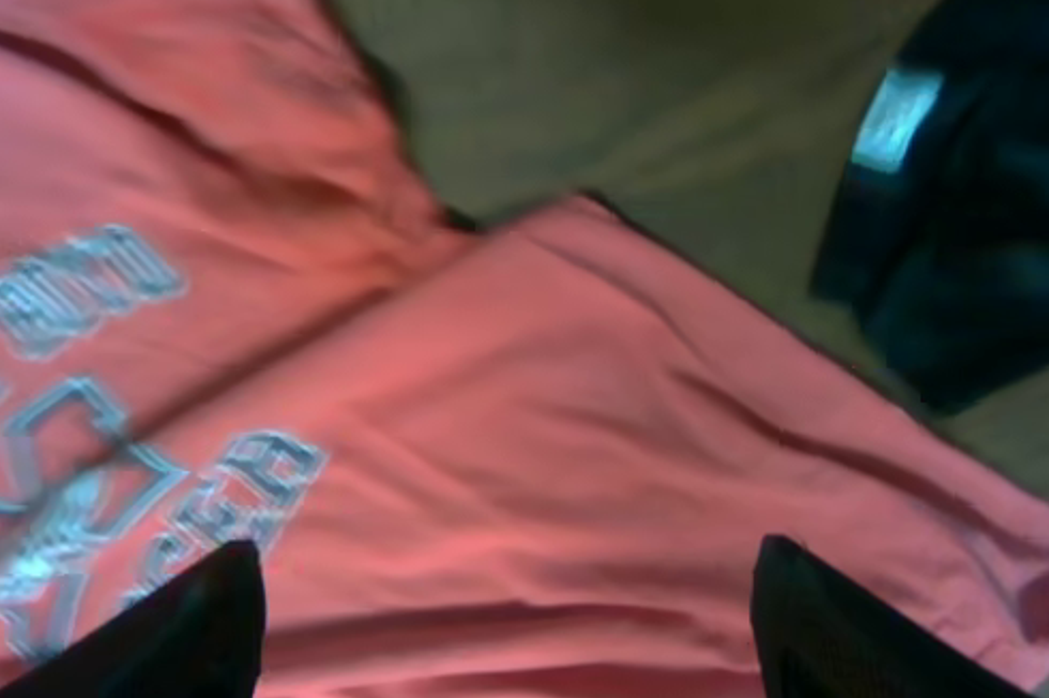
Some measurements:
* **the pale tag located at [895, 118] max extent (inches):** 2
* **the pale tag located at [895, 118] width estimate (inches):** 1
